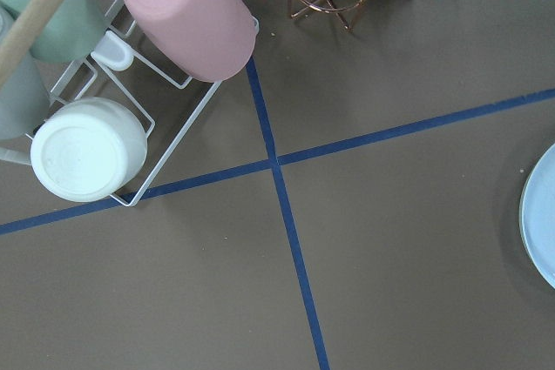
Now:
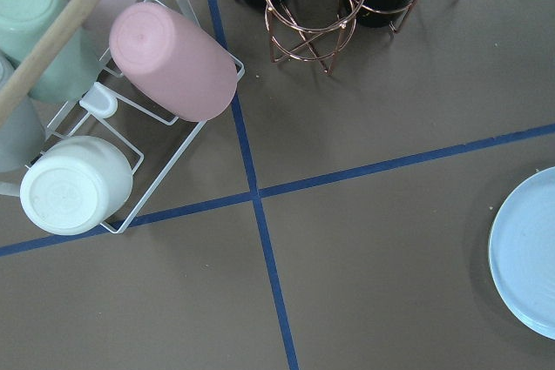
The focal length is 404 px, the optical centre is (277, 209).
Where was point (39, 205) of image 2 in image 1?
[52, 169]
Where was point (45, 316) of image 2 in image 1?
[56, 295]
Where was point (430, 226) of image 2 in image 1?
[459, 191]
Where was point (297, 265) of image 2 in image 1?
[320, 236]
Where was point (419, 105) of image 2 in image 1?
[446, 63]
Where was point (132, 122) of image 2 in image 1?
[141, 87]
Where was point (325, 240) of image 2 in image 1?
[349, 208]
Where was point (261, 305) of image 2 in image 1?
[283, 277]
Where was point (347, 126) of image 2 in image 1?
[370, 87]
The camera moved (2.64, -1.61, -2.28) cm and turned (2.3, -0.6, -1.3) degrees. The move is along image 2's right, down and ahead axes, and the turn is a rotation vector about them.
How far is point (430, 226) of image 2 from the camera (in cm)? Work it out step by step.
In image 1: (459, 191)
Lens distortion: small
With the camera's turn undone = (459, 191) rotated by (-2.3, 0.6, 1.3) degrees = (464, 211)
Shift in x = 464 - 430 = 34 px
Pixels from centre = 464 - 277 = 187 px
Depth = (focal length · move right - pixels from centre · move ahead) / shift = (404 · 2.64 - 187 · (-2.28)) / 34 = (1066.56 - (-426.36)) / 34 = 1492.92 / 34 = 43.9 cm
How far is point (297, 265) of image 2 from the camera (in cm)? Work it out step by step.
In image 1: (320, 236)
Lens distortion: small
With the camera's turn undone = (320, 236) rotated by (-2.3, 0.6, 1.3) degrees = (324, 253)
Shift in x = 324 - 297 = 27 px
Pixels from centre = 324 - 277 = 47 px
Depth = (focal length · move right - pixels from centre · move ahead) / shift = (404 · 2.64 - 47 · (-2.28)) / 27 = (1066.56 - (-107.16)) / 27 = 1173.72 / 27 = 43.5 cm
